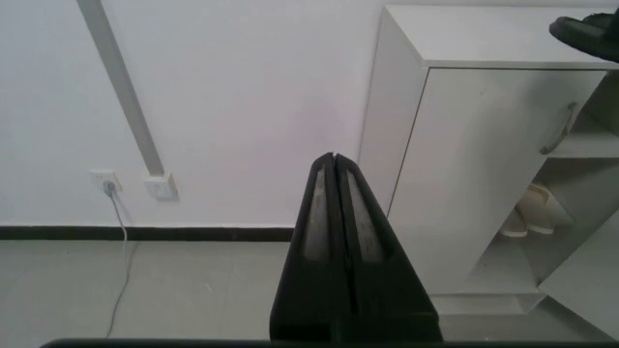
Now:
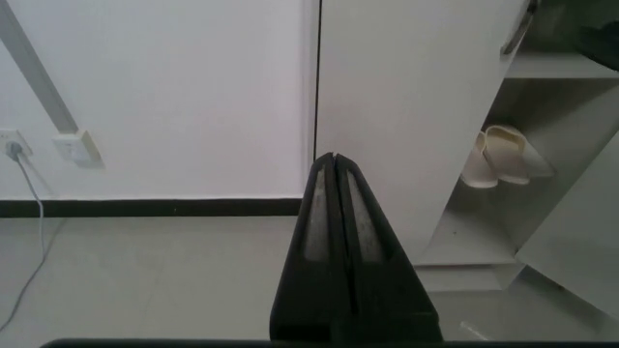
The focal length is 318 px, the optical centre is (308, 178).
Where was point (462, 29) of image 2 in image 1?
[518, 144]
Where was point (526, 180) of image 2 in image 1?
[551, 230]
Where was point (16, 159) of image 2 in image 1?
[110, 194]
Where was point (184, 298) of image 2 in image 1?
[252, 315]
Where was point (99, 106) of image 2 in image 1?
[187, 155]
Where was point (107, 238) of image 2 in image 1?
[179, 260]
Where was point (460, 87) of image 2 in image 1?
[511, 177]
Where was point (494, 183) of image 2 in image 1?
[525, 233]
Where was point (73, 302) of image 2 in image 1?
[159, 317]
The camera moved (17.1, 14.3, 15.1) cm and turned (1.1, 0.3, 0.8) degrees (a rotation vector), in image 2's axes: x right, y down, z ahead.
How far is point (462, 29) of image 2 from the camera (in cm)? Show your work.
In image 1: (518, 144)
Lens distortion: small
Corrected for the turn = (518, 144) rotated by (-1.1, -0.3, -0.8) degrees = (515, 147)
Disparity in y = 147 - 29 = 118 px
Pixels from centre = 147 - 178 = -31 px
Depth = (focal length * move down - pixels from centre * move ahead) / disparity = (318 * 14.3 - (-31) * 15.1) / 118 = (4547.4 - (-468.1)) / 118 = 5015.5 / 118 = 42.5 cm
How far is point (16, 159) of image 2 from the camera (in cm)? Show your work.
In image 1: (110, 194)
Lens distortion: small
Corrected for the turn = (110, 194) rotated by (-1.1, -0.3, -0.8) degrees = (108, 203)
Disparity in x = 108 - 16 = 92 px
Pixels from centre = 108 - 308 = -200 px
Depth = (focal length * move right - pixels from centre * move ahead) / disparity = (318 * 17.1 - (-200) * 15.1) / 92 = (5437.8 - (-3020)) / 92 = 8457.8 / 92 = 91.9 cm
